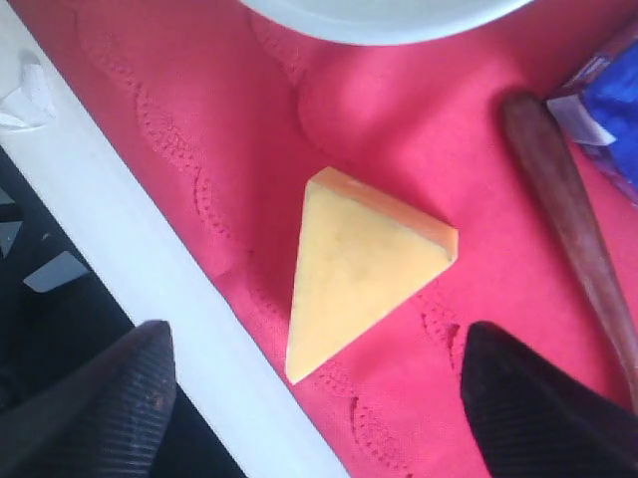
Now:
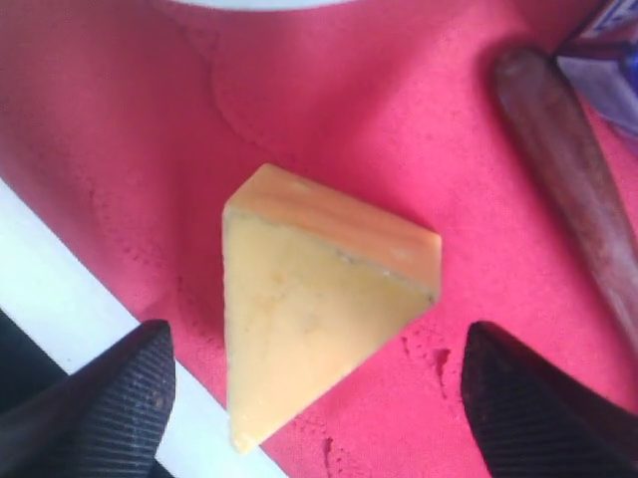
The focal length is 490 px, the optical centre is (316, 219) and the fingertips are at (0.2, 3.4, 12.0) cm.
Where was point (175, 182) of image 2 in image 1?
[260, 175]
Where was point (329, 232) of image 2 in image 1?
[379, 208]
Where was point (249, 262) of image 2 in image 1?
[321, 224]
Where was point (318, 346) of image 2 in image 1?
[364, 292]
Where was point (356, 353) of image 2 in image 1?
[391, 299]
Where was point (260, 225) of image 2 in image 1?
[332, 196]
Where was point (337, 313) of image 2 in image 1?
[380, 267]
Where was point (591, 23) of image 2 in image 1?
[571, 79]
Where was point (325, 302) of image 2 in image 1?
[372, 258]
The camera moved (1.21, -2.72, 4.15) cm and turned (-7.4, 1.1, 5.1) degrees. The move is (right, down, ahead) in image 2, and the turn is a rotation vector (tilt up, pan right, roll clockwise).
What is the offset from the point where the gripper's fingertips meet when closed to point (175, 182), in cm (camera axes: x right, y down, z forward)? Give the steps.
Same point in image 1: (260, 175)
Lens distortion: small
Corrected for the turn = (260, 175) rotated by (7.4, -1.1, -5.1) degrees = (243, 116)
Parallax in x = 243 - 175 = 68 px
Pixels from centre = 243 - 316 = -73 px
Depth = (focal length * move right - pixels from centre * move ahead) / parallax = (490 * 1.21 - (-73) * 4.15) / 68 = (592.9 - (-302.95)) / 68 = 895.85 / 68 = 13.2 cm
Right of the camera = (x - centre x) * depth / focal length = (175 - 316) * 13.2 / 490 = -3.8 cm
Down from the camera = (y - centre y) * depth / focal length = (182 - 219) * 13.2 / 490 = -1.0 cm
From the fingertips = (right, down, depth) - fingertips = (-3.8, -1.0, 13.2) - (0.2, 3.4, 12.0) = (-4.0, -4.4, 1.2) cm
Between the fingers? no
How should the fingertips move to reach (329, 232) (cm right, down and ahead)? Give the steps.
Same point in image 1: (379, 208)
Lens distortion: small
Corrected for the turn = (379, 208) rotated by (7.4, -1.1, -5.1) degrees = (366, 139)
Parallax in y = 139 - 232 = -93 px
Pixels from centre = 139 - 219 = -80 px
Depth = (focal length * move down - pixels from centre * move ahead) / parallax = (490 * (-2.72) - (-80) * 4.15) / (-93) = (-1332.8 - (-332)) / (-93) = -1000.8 / (-93) = 10.8 cm
Right of the camera = (x - centre x) * depth / focal length = (329 - 316) * 10.8 / 490 = 0.3 cm
Down from the camera = (y - centre y) * depth / focal length = (232 - 219) * 10.8 / 490 = 0.3 cm
From the fingertips = (right, down, depth) - fingertips = (0.3, 0.3, 10.8) - (0.2, 3.4, 12.0) = (0.1, -3.1, -1.2) cm
Between the fingers? no
